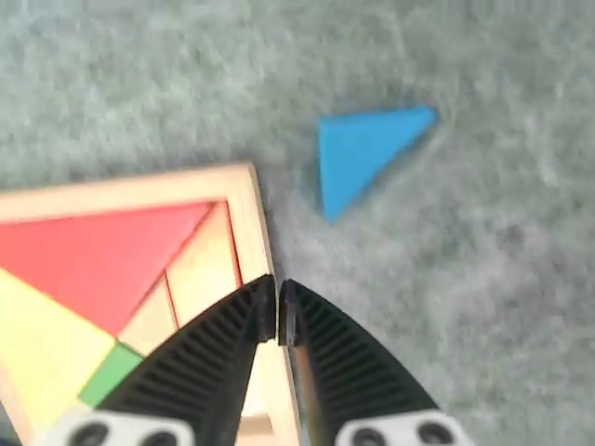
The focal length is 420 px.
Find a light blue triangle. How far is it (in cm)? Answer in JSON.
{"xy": [362, 154], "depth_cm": 13.9}
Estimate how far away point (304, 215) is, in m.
0.155
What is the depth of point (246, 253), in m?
0.153
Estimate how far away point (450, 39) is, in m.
0.129
